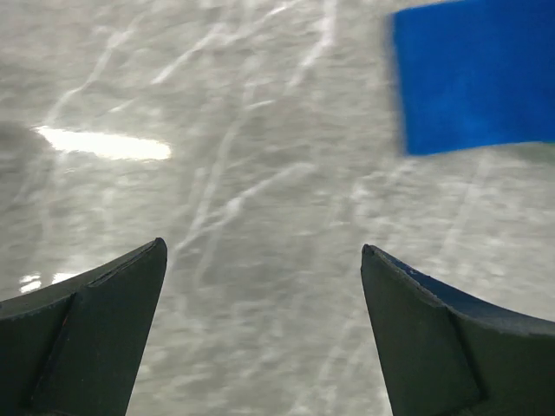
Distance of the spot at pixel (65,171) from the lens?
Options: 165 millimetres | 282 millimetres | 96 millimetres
282 millimetres
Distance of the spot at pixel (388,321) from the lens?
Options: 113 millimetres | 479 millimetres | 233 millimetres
113 millimetres
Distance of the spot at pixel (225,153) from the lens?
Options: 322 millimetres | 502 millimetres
322 millimetres
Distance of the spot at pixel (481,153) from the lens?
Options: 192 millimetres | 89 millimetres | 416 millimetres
416 millimetres
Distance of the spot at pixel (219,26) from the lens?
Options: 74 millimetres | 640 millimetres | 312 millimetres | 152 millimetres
312 millimetres
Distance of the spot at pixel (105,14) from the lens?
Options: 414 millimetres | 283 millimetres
283 millimetres
